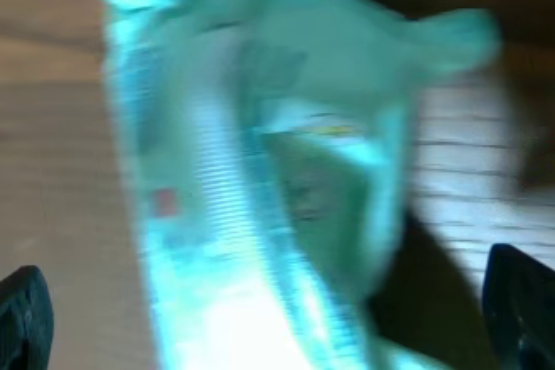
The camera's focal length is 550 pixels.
Gripper needs to face the wipes pack near 269,73. What's the shift across and up/down? In inches, please. Reply in plain English. 0.1 inches right and 1.5 inches up in the gripper's own frame.
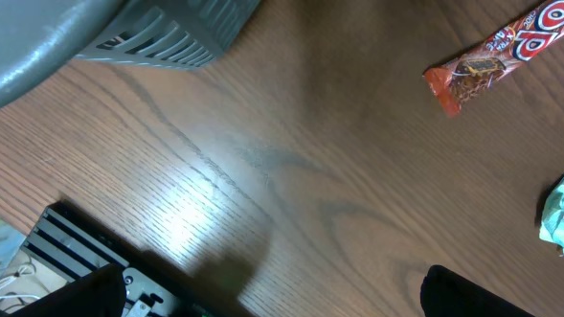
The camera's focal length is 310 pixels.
Gripper needs to face the grey basket near 169,33. What's the shift across and up/down? In inches, please. Reply in plain English. 1.9 inches left and 2.6 inches up in the gripper's own frame.
